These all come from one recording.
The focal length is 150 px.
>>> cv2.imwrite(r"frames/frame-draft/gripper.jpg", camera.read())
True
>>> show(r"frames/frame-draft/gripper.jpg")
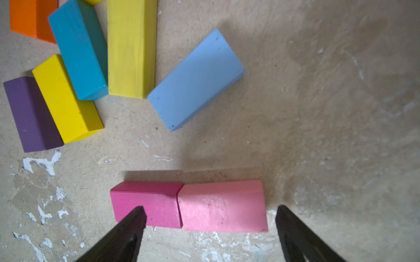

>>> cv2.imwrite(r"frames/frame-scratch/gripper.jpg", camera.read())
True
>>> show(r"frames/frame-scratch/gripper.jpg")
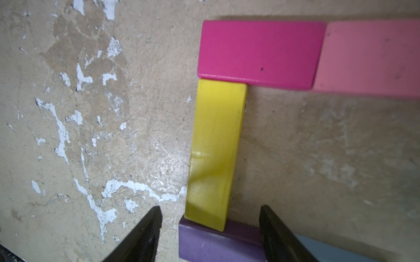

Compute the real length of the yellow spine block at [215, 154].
89 mm
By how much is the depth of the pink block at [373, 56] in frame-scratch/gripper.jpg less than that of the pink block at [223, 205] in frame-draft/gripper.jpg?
37 mm
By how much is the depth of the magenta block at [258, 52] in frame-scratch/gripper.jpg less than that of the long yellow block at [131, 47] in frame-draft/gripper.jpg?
23 mm
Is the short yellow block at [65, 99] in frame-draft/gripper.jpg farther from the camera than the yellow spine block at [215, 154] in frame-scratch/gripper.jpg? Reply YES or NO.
YES
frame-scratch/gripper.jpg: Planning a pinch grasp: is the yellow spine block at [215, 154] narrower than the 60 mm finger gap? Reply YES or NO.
YES
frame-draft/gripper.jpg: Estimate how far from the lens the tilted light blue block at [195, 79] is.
93 mm
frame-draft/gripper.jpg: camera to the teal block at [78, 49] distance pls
107 mm
